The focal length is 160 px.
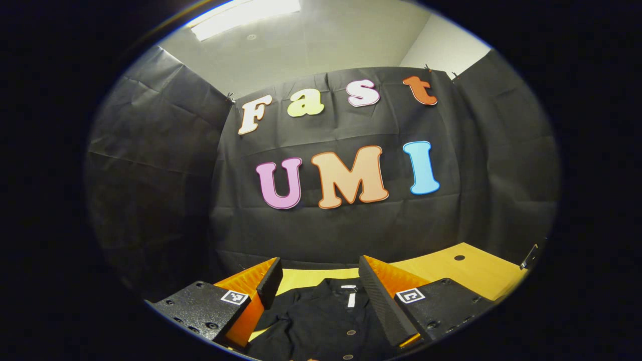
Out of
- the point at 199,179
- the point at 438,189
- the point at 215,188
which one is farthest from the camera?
the point at 215,188

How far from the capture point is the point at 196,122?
2.194 ft

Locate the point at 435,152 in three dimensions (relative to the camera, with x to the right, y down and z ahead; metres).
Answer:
(0.545, -0.162, 0.604)

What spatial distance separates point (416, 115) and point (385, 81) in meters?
0.307

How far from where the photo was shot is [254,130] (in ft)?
3.048

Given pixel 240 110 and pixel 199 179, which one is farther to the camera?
pixel 240 110

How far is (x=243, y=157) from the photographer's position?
3.011 ft

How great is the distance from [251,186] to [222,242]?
480 millimetres

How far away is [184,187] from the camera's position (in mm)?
620

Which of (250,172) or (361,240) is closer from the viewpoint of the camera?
(361,240)

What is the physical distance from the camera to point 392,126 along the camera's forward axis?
0.676m

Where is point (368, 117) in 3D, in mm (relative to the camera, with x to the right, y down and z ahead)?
(242, -379, 722)

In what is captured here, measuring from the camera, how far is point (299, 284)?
1.618 feet

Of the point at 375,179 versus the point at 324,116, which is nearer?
the point at 375,179

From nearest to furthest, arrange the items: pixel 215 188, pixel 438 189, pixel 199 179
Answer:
1. pixel 438 189
2. pixel 199 179
3. pixel 215 188

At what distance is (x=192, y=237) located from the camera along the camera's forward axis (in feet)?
2.084

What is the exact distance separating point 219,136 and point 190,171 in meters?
0.423

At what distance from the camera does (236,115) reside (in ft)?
3.303

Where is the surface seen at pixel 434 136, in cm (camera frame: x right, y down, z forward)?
(55.7, -25.6, 60.6)

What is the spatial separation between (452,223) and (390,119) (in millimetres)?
671

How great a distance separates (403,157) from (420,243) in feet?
1.596

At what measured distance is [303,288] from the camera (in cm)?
46.4

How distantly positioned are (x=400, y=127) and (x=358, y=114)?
227 millimetres
